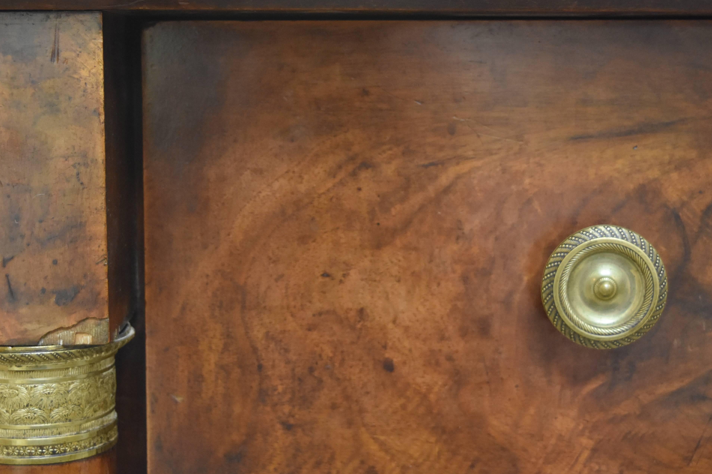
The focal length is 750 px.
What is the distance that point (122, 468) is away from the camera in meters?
0.40

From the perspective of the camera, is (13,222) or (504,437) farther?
(504,437)

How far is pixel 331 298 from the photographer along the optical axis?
348mm

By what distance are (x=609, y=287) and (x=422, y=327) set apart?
0.27 feet

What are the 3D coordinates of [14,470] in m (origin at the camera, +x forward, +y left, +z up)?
(0.33, 0.15, -0.10)

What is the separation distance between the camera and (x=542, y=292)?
34cm

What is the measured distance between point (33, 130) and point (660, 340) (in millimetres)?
295

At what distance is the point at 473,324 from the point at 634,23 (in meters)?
0.16

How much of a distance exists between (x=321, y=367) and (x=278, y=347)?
22 millimetres

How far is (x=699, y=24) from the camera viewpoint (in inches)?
13.8

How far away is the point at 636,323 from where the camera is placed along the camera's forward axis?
0.33 meters

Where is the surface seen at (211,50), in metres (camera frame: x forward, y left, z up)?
(0.34, 0.07, 0.09)

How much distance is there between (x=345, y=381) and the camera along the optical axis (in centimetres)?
35

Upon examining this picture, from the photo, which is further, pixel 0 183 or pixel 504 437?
pixel 504 437

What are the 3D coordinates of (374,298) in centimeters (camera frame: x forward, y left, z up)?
(35, -1, -3)

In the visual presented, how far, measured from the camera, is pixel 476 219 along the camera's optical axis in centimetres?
35

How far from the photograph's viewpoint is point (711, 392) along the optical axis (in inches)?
14.3

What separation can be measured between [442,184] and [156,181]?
132 mm

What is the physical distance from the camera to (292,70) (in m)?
0.34

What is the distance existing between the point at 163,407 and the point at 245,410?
0.13ft
